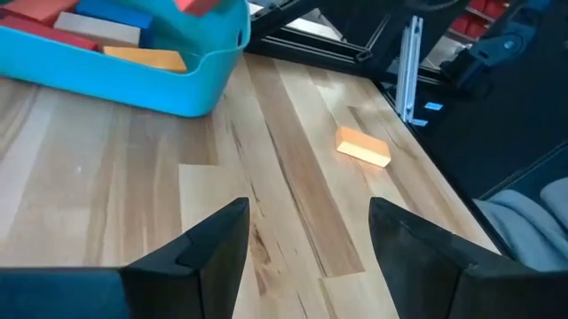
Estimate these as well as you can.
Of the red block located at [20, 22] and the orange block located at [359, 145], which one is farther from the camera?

The orange block.

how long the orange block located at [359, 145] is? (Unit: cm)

6.5 centimetres.

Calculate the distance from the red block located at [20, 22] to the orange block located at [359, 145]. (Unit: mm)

308 millimetres.

